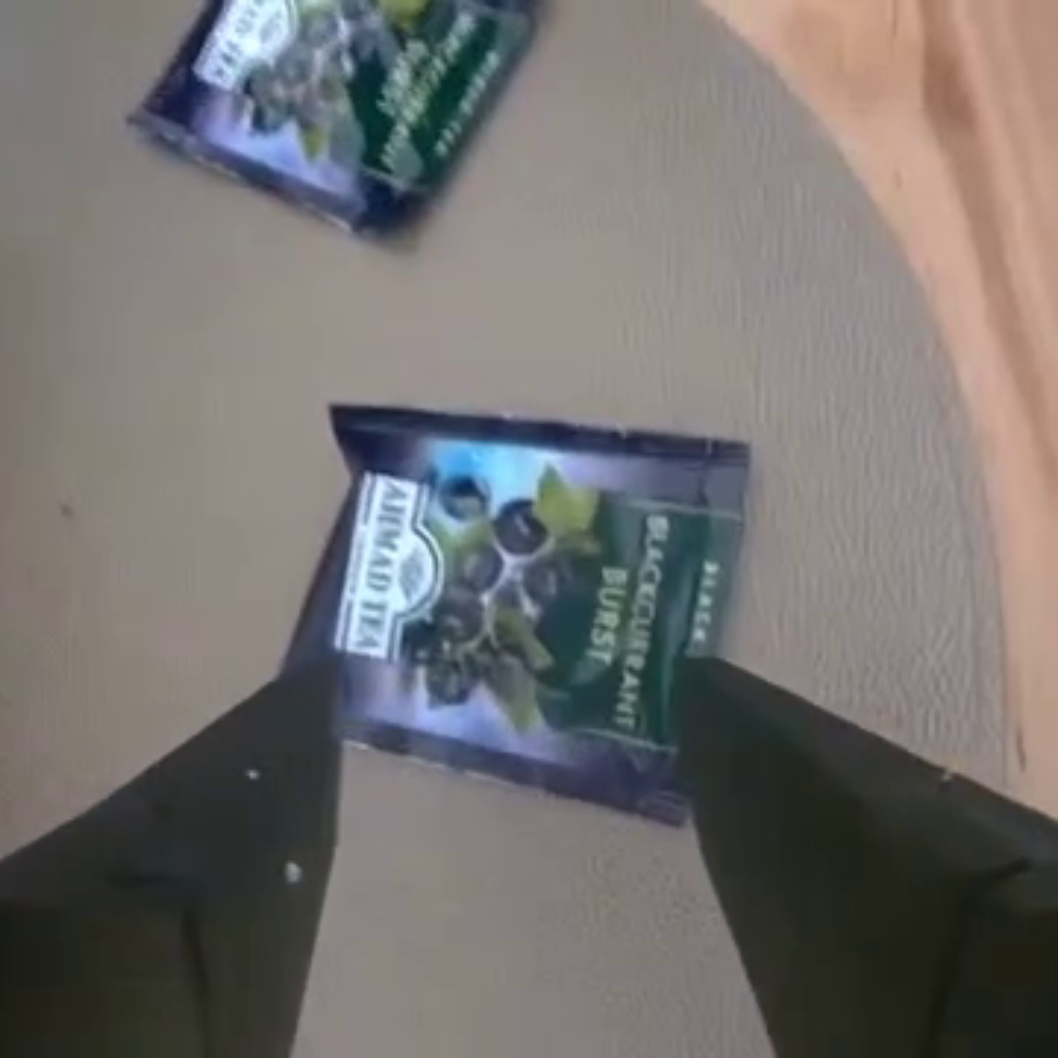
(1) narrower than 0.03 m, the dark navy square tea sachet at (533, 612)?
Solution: no
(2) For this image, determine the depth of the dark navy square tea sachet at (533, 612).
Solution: 6.6 in
